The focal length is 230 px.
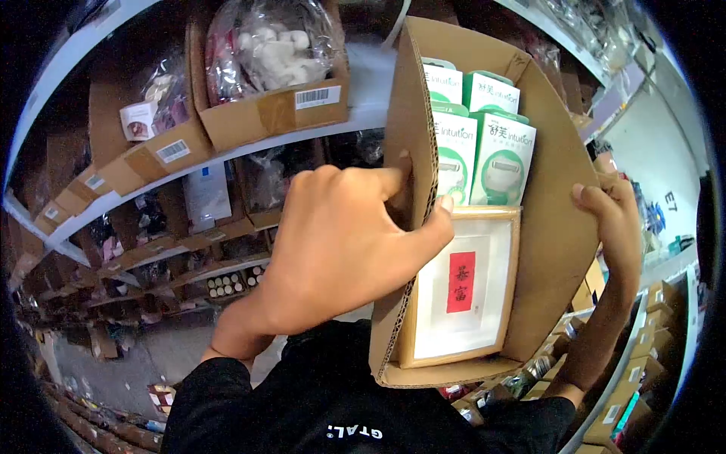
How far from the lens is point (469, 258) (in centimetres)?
25.0

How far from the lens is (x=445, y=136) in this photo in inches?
8.77

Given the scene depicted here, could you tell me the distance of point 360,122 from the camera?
34.4 cm

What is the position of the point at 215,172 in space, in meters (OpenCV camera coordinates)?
(-0.379, -0.148, 0.515)

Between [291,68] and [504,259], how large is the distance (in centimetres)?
36.7

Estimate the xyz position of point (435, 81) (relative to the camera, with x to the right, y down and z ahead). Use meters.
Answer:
(0.096, -0.188, 0.243)

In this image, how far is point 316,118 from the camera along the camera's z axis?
0.307 meters

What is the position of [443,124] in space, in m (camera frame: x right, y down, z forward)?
(0.090, -0.111, 0.219)

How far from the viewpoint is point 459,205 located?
25.1 centimetres

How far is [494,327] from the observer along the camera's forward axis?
25.9 centimetres

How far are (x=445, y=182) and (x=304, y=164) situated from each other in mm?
353

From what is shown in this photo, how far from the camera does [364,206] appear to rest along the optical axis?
11.5 centimetres

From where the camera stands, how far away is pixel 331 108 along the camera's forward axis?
29.7cm

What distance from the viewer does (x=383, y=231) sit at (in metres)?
0.121
